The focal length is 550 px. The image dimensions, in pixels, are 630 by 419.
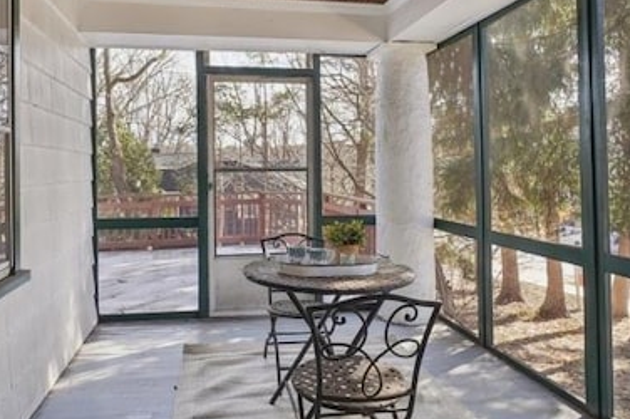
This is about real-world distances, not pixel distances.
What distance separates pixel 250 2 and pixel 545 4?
2259 mm

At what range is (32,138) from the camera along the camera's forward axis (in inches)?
120

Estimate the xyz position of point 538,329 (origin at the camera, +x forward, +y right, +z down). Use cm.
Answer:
(369, 144, 77)

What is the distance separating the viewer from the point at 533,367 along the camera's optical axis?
3639 millimetres

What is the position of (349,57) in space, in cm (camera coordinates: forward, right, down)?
(538, 33, -151)

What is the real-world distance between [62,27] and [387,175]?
2841mm

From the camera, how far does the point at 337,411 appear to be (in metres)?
2.24

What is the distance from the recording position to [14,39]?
8.82ft

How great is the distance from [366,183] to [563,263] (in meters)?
2.40

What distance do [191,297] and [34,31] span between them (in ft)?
9.36

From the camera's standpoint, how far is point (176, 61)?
4.98m

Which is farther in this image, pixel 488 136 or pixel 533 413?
pixel 488 136

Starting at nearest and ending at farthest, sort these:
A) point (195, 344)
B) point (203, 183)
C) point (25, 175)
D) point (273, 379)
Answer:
point (25, 175)
point (273, 379)
point (195, 344)
point (203, 183)

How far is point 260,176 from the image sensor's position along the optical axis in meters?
5.27

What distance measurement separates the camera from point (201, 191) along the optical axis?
5.08 metres

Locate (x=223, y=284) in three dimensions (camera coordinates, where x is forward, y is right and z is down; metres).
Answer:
(5.19, -0.87, 0.69)

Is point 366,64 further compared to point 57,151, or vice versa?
point 366,64

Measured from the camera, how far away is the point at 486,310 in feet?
13.9

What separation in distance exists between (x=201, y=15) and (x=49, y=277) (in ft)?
7.71

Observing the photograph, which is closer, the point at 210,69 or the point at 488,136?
the point at 488,136

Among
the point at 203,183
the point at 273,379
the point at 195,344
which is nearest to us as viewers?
the point at 273,379

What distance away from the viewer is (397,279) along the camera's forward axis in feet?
9.31

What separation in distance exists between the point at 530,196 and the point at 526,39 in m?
1.04
